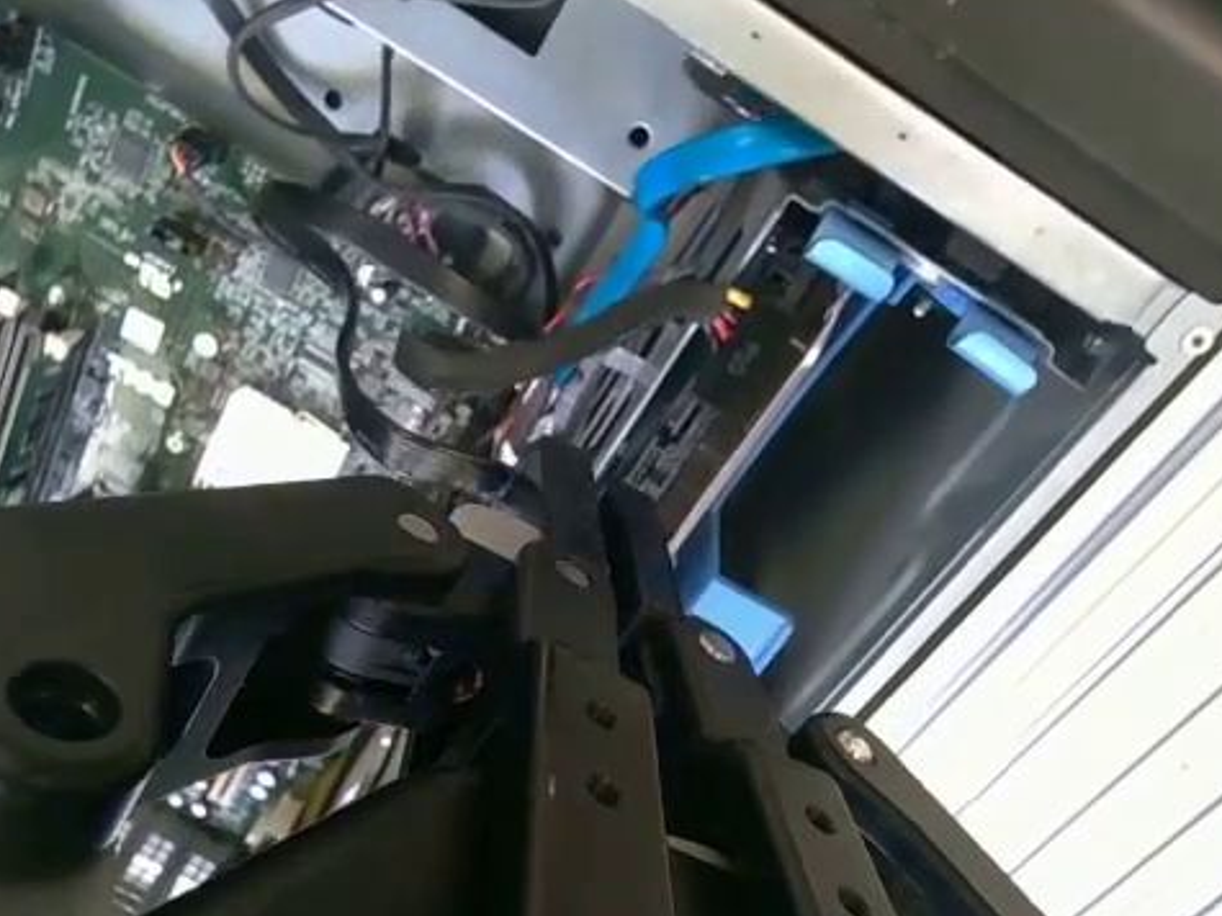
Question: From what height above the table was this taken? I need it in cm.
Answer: 33.5

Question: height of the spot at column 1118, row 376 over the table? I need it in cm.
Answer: 15.1

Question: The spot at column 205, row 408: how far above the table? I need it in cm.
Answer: 0.0

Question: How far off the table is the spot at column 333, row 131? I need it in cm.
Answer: 0.0

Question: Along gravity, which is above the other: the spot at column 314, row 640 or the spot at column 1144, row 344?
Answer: spot at column 314, row 640

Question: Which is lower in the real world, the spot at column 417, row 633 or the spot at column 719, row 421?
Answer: spot at column 719, row 421

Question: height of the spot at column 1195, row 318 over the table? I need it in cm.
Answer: 15.8

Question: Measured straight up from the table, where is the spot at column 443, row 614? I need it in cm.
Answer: 24.3

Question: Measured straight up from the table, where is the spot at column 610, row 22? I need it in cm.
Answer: 8.3

